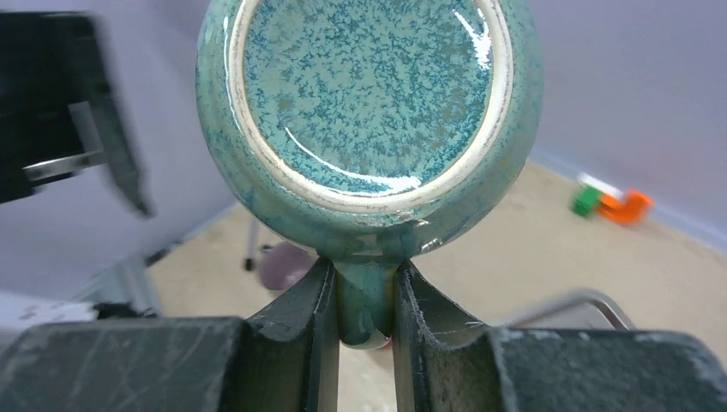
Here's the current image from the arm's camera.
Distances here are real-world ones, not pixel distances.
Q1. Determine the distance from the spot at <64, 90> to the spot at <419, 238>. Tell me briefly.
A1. 0.245 m

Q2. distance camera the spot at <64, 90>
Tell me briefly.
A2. Close to 0.223 m.

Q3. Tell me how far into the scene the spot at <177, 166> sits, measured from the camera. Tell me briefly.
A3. It's 0.757 m away.

